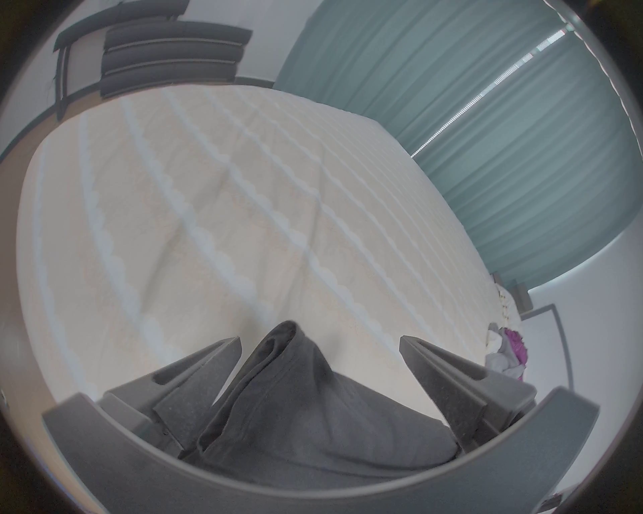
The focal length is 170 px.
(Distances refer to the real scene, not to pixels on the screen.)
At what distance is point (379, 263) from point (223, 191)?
0.745 feet

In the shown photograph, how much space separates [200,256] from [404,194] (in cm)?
50.8

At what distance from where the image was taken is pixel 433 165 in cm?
111.9

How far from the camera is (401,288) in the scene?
25.7 centimetres

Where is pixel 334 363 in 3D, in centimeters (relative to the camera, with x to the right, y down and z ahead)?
(1.3, 10.2, 15.1)

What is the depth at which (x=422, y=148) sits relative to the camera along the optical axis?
1.106m

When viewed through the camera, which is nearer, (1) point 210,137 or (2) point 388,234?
(1) point 210,137

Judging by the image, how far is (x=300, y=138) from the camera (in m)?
0.300

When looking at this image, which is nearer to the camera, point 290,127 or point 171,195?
point 171,195

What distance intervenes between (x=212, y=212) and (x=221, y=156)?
0.308 ft

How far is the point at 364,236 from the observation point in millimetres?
259

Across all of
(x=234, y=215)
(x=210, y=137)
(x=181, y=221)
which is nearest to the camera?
(x=181, y=221)

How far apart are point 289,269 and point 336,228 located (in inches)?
3.78

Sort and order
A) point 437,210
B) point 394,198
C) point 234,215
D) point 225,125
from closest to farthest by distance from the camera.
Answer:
1. point 234,215
2. point 225,125
3. point 394,198
4. point 437,210

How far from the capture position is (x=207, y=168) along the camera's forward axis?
16.6 cm

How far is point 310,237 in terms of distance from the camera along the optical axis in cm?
20.1

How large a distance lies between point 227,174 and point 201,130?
10.6 centimetres

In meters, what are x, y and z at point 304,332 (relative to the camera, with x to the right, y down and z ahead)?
(-0.015, 0.068, 0.150)

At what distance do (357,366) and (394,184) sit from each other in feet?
1.538

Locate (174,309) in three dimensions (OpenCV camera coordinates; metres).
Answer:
(-0.110, 0.040, 0.103)

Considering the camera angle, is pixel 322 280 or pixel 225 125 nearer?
pixel 322 280

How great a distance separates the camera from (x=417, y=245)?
0.357 meters

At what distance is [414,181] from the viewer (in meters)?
0.633
